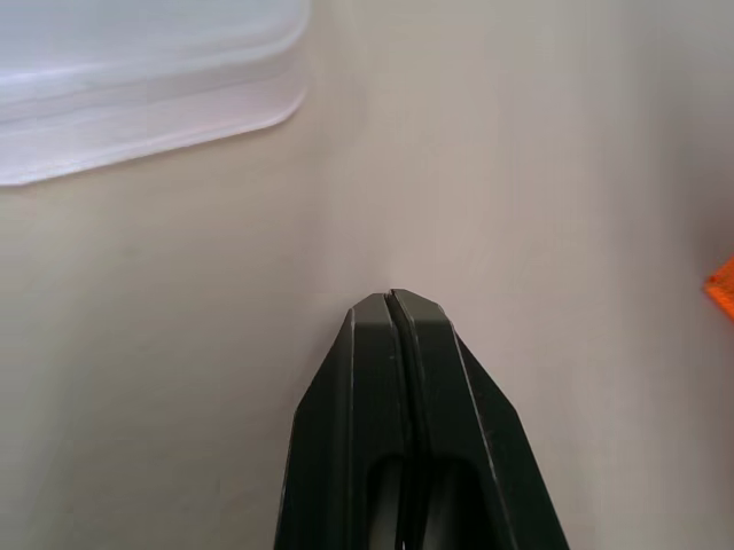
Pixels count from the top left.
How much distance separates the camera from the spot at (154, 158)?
The spot at (154, 158) sits about 10.1 centimeters away.
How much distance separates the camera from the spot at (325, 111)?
The spot at (325, 111) sits about 11.3 centimeters away.
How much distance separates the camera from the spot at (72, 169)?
The spot at (72, 169) sits about 9.5 centimeters away.
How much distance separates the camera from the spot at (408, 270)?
The spot at (408, 270) sits about 10.8 centimeters away.
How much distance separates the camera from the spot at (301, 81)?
The spot at (301, 81) sits about 11.1 centimeters away.
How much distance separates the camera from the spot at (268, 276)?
The spot at (268, 276) sits about 9.9 centimeters away.
